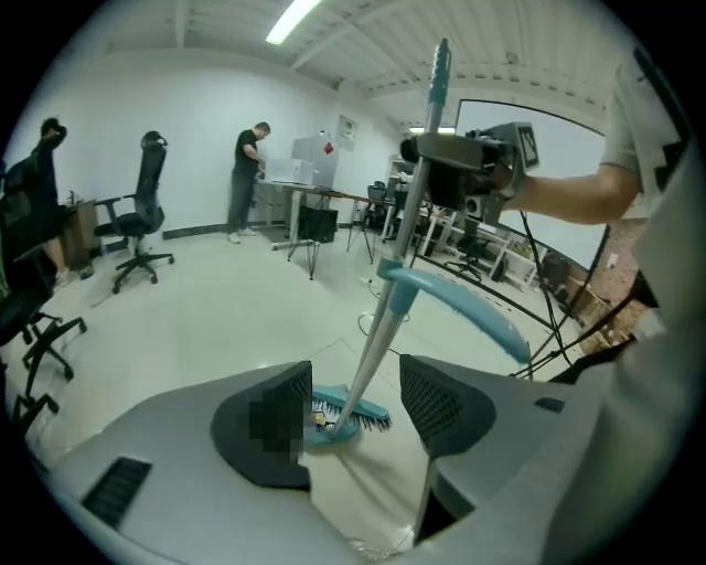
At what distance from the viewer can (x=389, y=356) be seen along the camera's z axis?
0.857 m

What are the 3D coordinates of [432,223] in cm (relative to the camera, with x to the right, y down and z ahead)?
(133.0, -95.0, 261.3)

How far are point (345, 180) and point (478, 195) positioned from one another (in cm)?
339.1

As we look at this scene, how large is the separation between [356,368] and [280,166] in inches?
74.72

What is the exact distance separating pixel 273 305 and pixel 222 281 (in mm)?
514

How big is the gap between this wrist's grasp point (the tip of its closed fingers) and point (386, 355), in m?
0.853

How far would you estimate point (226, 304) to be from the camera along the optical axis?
921mm

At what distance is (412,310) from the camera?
1.305 meters

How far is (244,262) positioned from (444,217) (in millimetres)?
3417

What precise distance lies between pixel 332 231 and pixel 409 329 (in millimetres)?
1843

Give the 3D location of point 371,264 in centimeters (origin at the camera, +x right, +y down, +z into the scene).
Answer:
(19.6, -17.8, 200.1)

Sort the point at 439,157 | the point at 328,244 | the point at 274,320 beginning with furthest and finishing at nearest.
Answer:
the point at 328,244
the point at 274,320
the point at 439,157

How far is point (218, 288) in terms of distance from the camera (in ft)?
3.345

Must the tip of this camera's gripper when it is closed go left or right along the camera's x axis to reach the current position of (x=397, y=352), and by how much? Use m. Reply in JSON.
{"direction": "right", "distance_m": 0.238}

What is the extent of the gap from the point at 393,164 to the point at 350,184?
5.059 feet

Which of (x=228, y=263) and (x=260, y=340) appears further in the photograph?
(x=228, y=263)

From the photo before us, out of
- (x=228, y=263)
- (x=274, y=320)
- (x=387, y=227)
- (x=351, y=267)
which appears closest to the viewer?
(x=274, y=320)

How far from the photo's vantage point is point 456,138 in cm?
11.5

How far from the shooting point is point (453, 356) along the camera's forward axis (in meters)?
0.923

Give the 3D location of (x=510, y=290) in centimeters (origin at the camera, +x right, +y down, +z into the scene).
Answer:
(280.9, 21.6, 236.3)

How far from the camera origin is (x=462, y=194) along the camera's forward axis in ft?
0.614

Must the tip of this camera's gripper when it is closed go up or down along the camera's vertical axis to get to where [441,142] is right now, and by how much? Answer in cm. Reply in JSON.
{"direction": "up", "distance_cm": 18.2}

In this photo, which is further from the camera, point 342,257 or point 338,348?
point 342,257

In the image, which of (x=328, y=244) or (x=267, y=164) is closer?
(x=267, y=164)

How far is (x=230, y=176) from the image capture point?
1.752 meters

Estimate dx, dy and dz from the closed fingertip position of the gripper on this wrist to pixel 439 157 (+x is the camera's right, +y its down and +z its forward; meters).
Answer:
(0.073, -0.170, 0.018)

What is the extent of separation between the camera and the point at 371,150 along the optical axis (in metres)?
3.038
